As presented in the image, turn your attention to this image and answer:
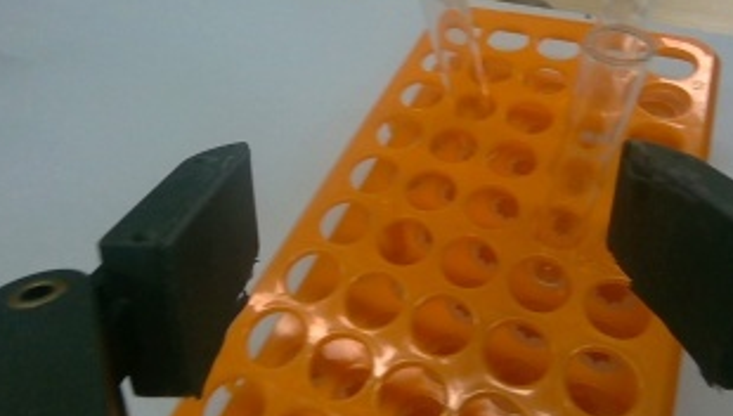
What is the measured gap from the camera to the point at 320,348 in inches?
6.10

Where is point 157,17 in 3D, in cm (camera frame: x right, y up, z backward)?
(-15.4, 14.1, -38.0)

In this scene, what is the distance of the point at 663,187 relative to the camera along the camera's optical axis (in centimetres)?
8.2

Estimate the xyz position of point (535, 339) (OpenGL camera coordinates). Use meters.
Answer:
(0.048, -0.037, -0.146)

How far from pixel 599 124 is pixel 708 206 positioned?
5.8cm

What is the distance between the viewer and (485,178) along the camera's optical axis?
17.9 cm

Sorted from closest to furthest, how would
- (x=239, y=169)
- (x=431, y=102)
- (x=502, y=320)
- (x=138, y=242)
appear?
(x=138, y=242)
(x=239, y=169)
(x=502, y=320)
(x=431, y=102)

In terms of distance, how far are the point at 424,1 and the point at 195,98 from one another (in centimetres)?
20.0

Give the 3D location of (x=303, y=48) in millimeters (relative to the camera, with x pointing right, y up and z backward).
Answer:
(-40, 102, -326)

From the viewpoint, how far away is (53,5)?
418 mm

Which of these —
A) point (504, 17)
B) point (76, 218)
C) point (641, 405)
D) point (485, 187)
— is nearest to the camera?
point (641, 405)

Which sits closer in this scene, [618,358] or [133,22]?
[618,358]

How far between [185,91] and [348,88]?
10.5cm

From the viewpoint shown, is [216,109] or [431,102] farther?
[216,109]

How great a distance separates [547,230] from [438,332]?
0.160 feet

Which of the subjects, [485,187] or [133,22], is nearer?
[485,187]

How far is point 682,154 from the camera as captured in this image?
88mm

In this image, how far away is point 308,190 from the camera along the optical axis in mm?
255

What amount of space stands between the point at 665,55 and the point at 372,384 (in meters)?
0.175

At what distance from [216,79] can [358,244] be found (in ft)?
0.650

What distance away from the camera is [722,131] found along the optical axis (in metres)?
0.233

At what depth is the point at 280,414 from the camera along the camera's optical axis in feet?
0.476

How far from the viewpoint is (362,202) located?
183 mm
